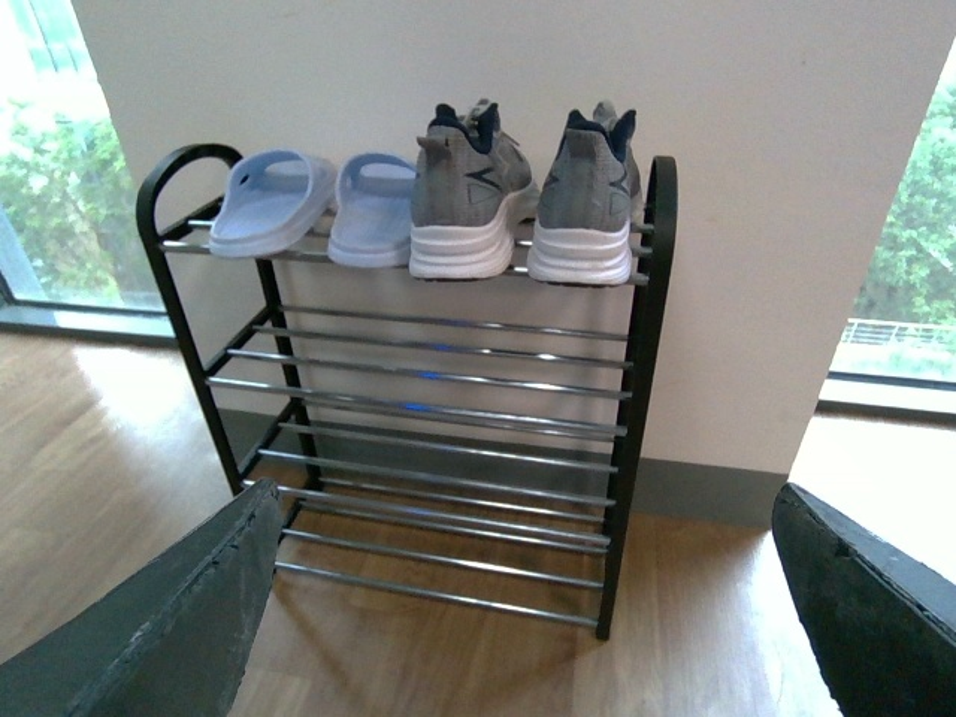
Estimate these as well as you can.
Query: can u tell if the black shoe rack seen at (646, 372) is left or right of gripper
(1) left
(2) right
Result: (2)
Query: What is the distance between the camera and the black shoe rack seen at (646, 372)?
(1) 6.2 inches
(2) 20.4 inches
(3) 11.2 inches
(4) 3.4 inches
Result: (2)
